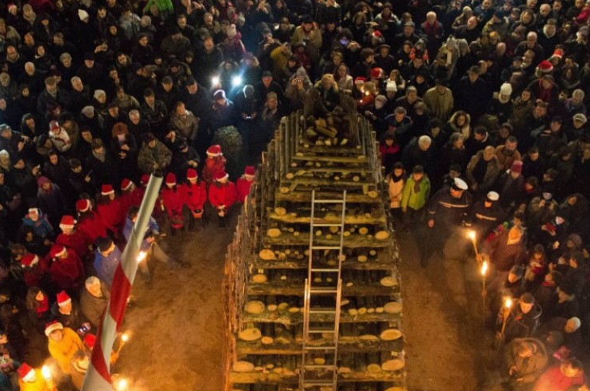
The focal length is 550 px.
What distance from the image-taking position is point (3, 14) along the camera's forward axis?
16.4m

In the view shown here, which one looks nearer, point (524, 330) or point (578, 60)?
point (524, 330)

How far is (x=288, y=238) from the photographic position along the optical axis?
7870mm

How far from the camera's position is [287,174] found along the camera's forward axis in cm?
756

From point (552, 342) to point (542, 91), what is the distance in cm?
715

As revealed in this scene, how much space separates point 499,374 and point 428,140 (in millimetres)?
4985

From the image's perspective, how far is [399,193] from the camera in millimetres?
12185

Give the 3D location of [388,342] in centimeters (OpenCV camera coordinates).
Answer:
(144, 228, 849)

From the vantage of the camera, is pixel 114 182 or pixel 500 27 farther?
pixel 500 27

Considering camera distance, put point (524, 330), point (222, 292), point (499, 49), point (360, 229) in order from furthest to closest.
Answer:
1. point (499, 49)
2. point (222, 292)
3. point (524, 330)
4. point (360, 229)

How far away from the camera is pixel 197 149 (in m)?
13.5

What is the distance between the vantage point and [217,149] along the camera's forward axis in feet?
38.8

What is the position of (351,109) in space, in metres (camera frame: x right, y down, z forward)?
(0.78, -1.17, 7.57)

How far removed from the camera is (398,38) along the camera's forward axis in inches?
658

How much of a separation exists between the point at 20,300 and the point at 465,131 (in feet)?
33.3

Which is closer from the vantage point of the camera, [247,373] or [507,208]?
[247,373]

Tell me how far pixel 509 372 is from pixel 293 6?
42.5 feet

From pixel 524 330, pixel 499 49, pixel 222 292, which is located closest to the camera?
pixel 524 330

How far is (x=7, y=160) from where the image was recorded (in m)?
11.2

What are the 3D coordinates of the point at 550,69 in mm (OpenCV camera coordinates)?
(6574, -3227, 14428)

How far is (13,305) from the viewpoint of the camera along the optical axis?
9.70m

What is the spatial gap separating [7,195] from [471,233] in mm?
9306

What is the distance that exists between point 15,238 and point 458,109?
11.2m
